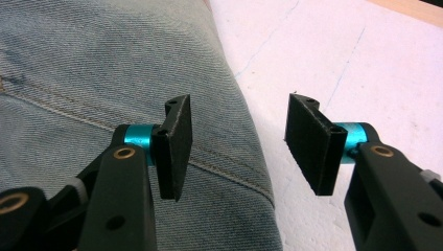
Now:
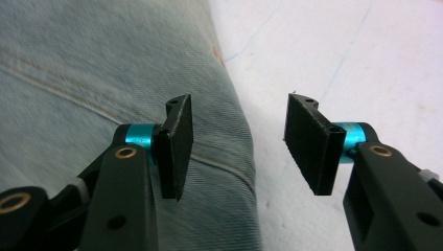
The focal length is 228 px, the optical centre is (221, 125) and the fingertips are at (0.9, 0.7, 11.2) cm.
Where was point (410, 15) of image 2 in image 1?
[401, 36]
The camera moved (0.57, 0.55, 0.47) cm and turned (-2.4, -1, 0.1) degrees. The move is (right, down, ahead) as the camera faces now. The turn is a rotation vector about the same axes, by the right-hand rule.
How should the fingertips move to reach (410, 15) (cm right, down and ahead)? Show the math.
In image 1: (401, 36)
Lens distortion: small
Without the rotation = (401, 36) rotated by (2.4, 1, -0.1) degrees = (411, 23)
Parallax in y = 23 - 15 = 8 px, too small to triangulate
Estimated depth ~ 21.0 cm
Right of the camera ~ 17.6 cm
Down from the camera ~ -10.2 cm
Offset = (right, down, depth) - fingertips = (17.6, -10.2, 21.0) - (0.9, 0.7, 11.2) = (16.7, -10.9, 9.8) cm
Between the fingers? no
